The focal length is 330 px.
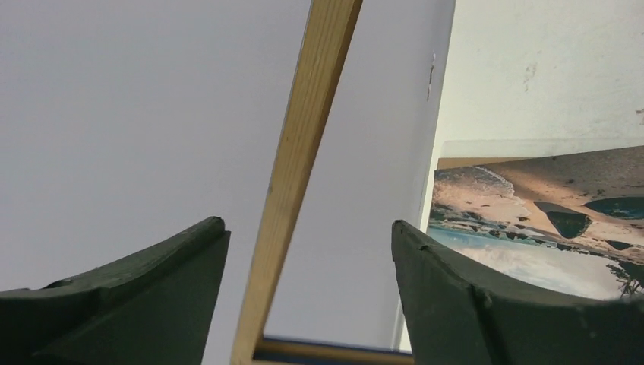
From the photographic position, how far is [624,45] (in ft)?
1.09

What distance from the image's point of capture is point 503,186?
458 millimetres

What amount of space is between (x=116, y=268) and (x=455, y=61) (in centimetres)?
65.6

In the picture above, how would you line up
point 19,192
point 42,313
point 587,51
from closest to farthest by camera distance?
1. point 42,313
2. point 587,51
3. point 19,192

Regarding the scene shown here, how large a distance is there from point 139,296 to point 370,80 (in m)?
0.62

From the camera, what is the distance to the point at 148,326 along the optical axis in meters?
0.08

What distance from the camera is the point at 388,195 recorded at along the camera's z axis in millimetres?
672

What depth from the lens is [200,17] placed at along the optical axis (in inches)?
21.23

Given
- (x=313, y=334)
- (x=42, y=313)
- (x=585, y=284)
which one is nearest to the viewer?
(x=42, y=313)

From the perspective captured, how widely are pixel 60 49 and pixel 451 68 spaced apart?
2.109 ft

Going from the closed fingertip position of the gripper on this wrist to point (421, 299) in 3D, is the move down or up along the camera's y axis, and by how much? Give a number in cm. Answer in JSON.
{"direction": "down", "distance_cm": 1.9}

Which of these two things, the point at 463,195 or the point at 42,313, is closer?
the point at 42,313

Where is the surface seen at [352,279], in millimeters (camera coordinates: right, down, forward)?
(66, 188, 667)

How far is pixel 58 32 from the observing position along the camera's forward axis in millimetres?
472

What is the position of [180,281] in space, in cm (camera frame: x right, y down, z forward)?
(-4.2, 2.8, 9.8)

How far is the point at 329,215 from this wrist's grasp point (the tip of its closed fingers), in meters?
0.49

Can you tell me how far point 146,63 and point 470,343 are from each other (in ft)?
1.93

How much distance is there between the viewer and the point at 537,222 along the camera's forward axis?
1.316 ft

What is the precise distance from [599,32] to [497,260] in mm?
295

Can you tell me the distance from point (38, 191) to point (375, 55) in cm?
60.9

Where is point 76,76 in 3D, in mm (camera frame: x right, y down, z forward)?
(-362, -163, 482)

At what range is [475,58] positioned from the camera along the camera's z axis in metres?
0.56

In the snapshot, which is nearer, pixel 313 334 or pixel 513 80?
pixel 513 80

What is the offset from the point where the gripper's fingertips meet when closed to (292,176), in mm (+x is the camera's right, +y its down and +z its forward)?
(-8, -21, 2)

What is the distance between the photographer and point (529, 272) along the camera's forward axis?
401 mm

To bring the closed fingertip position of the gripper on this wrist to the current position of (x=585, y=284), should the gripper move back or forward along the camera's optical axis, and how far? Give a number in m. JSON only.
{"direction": "forward", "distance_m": 0.188}
